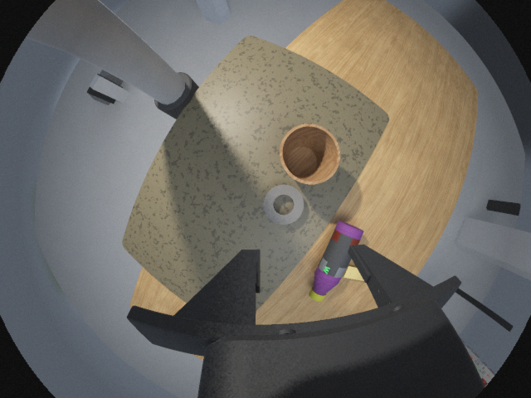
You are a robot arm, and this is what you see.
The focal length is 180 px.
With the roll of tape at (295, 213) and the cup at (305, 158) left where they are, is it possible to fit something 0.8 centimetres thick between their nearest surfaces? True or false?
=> true
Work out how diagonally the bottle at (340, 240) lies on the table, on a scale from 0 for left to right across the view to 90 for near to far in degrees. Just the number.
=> 70
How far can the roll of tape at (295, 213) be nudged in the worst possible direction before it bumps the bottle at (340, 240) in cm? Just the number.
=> 6.2
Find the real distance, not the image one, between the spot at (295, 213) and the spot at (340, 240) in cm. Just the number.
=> 8.3
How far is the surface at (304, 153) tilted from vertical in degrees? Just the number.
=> 90
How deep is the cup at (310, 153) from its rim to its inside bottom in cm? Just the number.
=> 7.7
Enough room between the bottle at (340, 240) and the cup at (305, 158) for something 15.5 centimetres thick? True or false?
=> false
